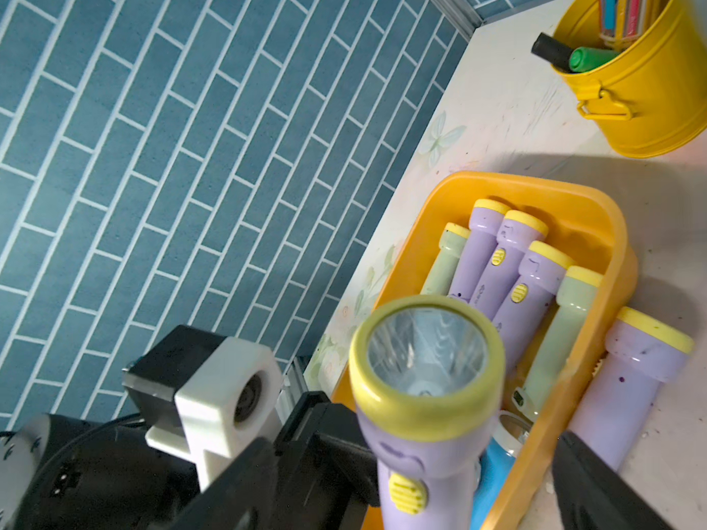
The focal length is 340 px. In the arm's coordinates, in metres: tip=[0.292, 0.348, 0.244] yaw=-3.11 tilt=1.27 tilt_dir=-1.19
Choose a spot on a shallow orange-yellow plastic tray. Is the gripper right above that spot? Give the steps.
Shallow orange-yellow plastic tray: at (581, 216)
Going straight down, the gripper lands at: (678, 501)
Gap right in the image ~ 0.018 m, after correcting for the viewing angle (in raw pixels, the point is left of the landing spot)
Gap up in the image ~ 0.191 m
Image right, in the arm's axes = (cos(yaw), sin(yaw)) = (cos(-3.11), sin(-3.11)) = (-1.000, -0.032)
Image up, in the arm's axes = (-sin(yaw), cos(yaw)) = (0.032, -1.000)
Move = gap right * image right + gap up * image up = 0.018 * (-1.000, -0.032) + 0.191 * (0.032, -1.000) = (-0.012, -0.192) m
Goal = tip + move = (0.292, 0.348) + (-0.012, -0.192) = (0.280, 0.156) m
Length of the move = sqrt((-0.012)**2 + (-0.192)**2) = 0.192 m
Lined up (within 0.02 m)? 0.192 >= 0.02, so no
